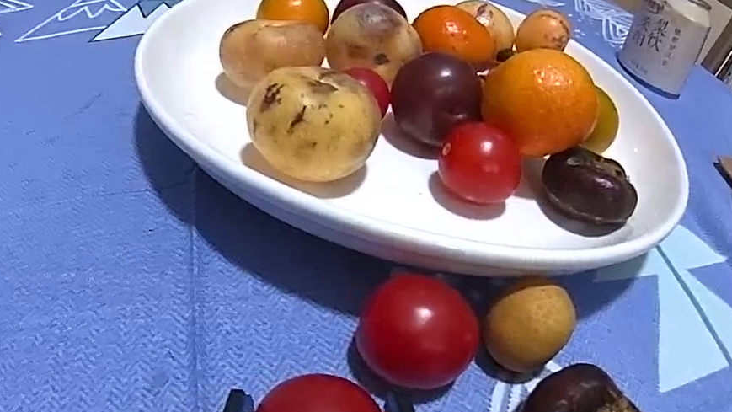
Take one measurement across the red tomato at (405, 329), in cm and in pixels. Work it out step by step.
Actual span ~ 3.3 cm
Opposite edges: (360, 314), (477, 353)
Apparent span = sqrt((477 - 360)**2 + (353 - 314)**2) = 123 px
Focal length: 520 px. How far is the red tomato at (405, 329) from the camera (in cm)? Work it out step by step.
Depth = focal length * actual span / apparent span = 520 * 3.3 / 123 = 14.0 cm
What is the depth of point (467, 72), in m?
0.191
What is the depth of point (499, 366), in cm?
15.4
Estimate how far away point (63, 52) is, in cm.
26.8
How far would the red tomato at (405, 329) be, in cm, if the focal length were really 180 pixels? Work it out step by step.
Depth = focal length * actual span / apparent span = 180 * 3.3 / 123 = 4.8 cm
